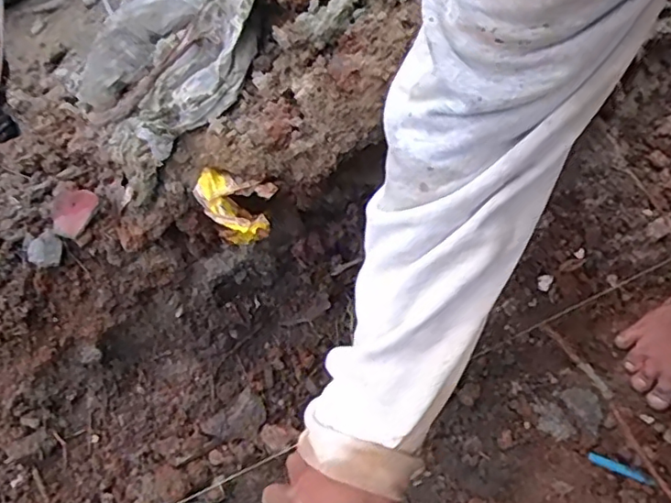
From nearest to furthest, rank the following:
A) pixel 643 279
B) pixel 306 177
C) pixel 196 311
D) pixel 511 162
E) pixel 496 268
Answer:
pixel 511 162 < pixel 496 268 < pixel 306 177 < pixel 196 311 < pixel 643 279

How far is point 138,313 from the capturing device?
592mm

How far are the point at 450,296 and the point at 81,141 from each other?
39.7cm

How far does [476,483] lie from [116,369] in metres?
0.40

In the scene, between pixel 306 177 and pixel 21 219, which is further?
pixel 21 219

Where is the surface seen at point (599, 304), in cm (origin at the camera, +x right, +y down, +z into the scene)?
(30.7, 6.2, 71.1)

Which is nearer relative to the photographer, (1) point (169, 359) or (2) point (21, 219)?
(2) point (21, 219)

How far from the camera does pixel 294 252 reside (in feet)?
2.08

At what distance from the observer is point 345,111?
1.463 feet

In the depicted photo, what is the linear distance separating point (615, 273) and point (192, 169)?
0.51 metres

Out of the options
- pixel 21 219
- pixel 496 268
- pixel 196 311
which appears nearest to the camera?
pixel 496 268

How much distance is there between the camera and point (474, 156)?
32.1 cm

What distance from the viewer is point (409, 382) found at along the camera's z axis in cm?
36.9

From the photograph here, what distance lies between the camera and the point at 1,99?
0.57 meters

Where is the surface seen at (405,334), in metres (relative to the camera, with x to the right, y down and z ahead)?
(0.041, 0.049, 0.351)

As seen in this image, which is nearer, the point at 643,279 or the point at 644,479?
the point at 644,479

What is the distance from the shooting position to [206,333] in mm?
629

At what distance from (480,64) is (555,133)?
0.180ft

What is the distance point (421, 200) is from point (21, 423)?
19.06 inches

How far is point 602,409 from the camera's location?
2.138ft

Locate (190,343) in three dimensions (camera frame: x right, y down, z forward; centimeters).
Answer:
(-16.1, 10.1, 63.2)

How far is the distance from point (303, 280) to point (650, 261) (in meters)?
0.41

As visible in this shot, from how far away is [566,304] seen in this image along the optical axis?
70.8 cm
